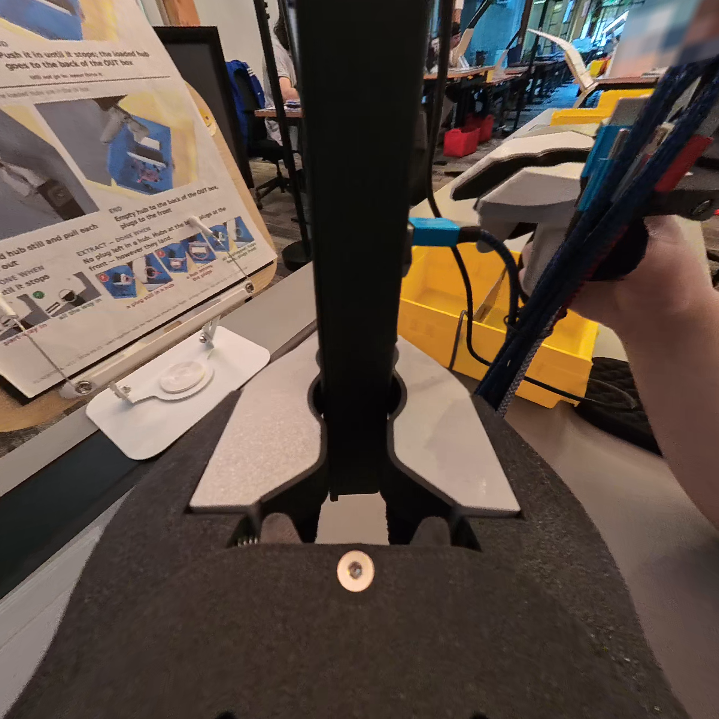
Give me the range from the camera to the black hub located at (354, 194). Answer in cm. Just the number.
6
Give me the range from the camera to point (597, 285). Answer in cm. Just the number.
20
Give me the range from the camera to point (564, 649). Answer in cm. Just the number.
4
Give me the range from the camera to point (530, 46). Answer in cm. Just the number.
491
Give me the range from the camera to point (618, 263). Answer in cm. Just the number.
14
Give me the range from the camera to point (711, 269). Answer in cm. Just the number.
177
